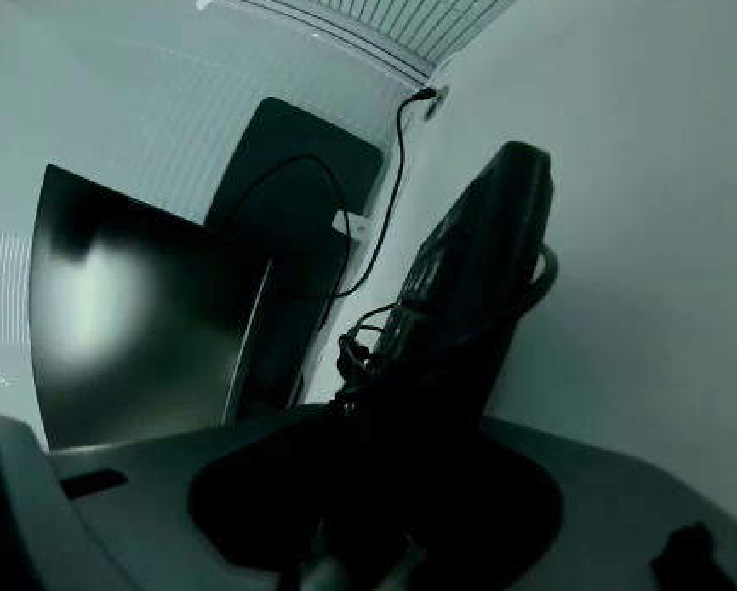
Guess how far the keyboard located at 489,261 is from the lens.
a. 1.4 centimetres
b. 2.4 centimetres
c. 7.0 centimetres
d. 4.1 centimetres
c
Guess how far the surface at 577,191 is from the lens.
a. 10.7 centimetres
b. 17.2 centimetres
a
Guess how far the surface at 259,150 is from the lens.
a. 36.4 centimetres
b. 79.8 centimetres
a
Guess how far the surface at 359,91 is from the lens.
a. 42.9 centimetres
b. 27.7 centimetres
a
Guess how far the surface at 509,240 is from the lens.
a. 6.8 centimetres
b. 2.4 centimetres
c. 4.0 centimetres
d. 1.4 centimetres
a
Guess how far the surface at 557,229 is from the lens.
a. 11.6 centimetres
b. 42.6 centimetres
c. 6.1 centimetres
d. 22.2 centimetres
a
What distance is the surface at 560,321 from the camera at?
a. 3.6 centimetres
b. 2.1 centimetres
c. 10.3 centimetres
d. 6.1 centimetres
c
